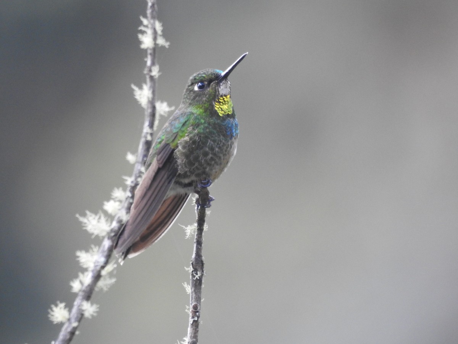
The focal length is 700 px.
For a 60 millimetres opening, is the hummingbird seen at (182, 159) narrow enough? Write 1 for yes and 0 for no.

1

Give the true size of the hummingbird seen at (182, 159) along its longest axis. (Unit: mm)

114 millimetres.

Can you tell how far the hummingbird seen at (182, 159) is from the camera? (Unit: mm)

323 millimetres.

